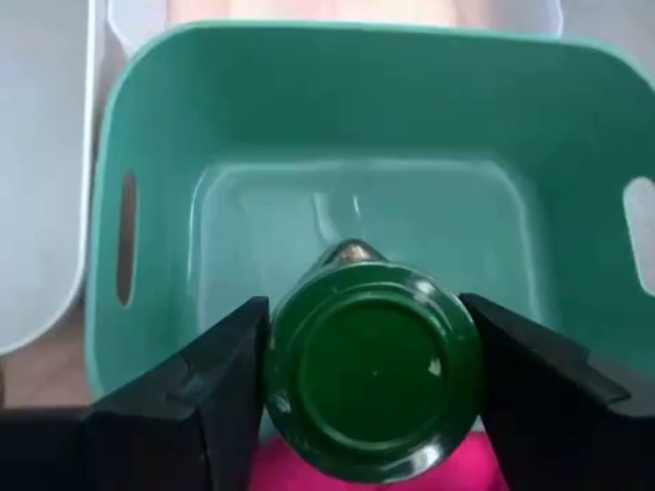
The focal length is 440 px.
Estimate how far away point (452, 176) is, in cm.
23.4
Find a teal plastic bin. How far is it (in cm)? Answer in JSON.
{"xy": [156, 164], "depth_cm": 17.9}
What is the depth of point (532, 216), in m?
0.225
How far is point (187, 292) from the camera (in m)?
0.205
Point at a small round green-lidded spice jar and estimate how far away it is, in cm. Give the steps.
Location: (373, 367)
Edge pixels: (275, 310), (465, 433)
Apparent size = √((465 − 275)² + (433 − 310)²) = 226 px
Physical size ≈ 4.5 cm
Distance = focal length × physical size ÷ apparent size = 440 × 4.5 ÷ 226 = 8.8 cm
